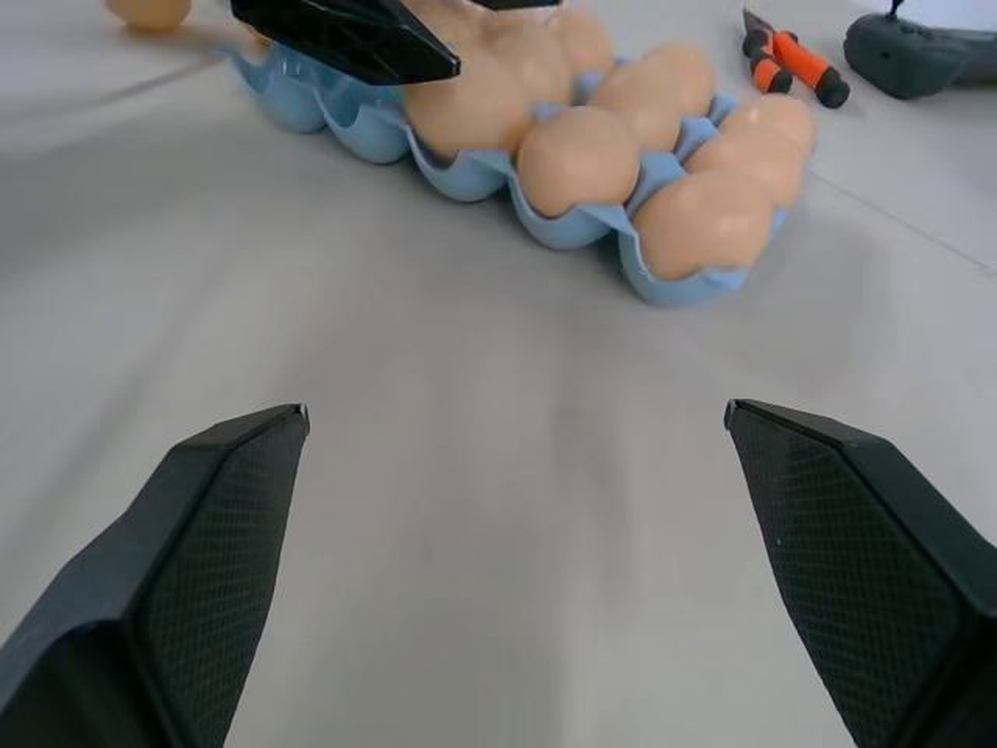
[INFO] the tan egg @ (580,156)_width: 4 cm
